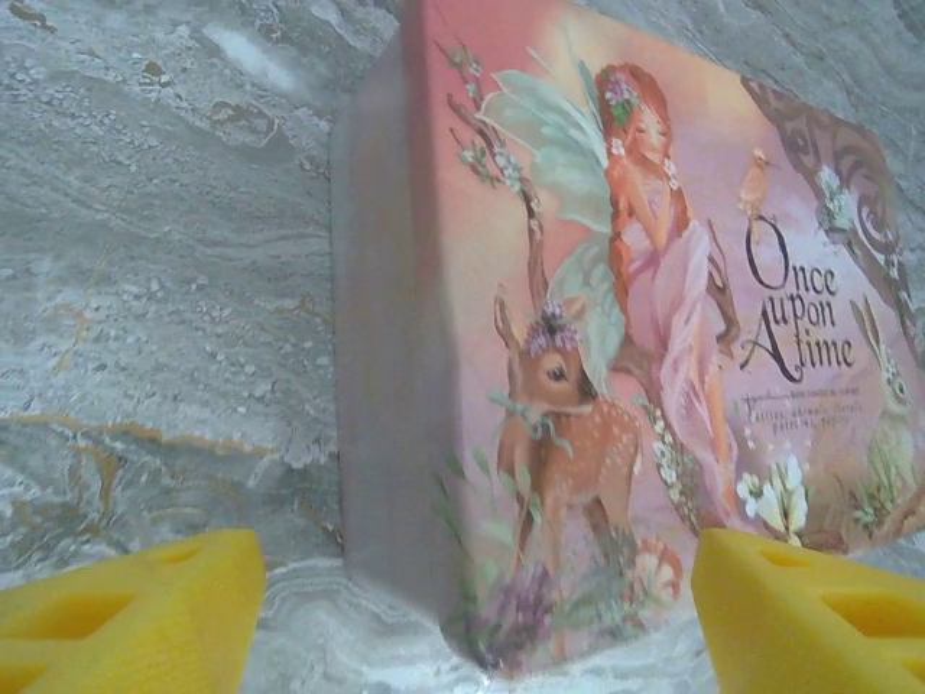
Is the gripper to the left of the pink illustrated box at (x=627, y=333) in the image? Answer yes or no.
yes
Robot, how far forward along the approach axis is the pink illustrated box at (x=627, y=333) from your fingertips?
7.6 cm
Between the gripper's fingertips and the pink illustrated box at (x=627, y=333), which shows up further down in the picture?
the gripper's fingertips
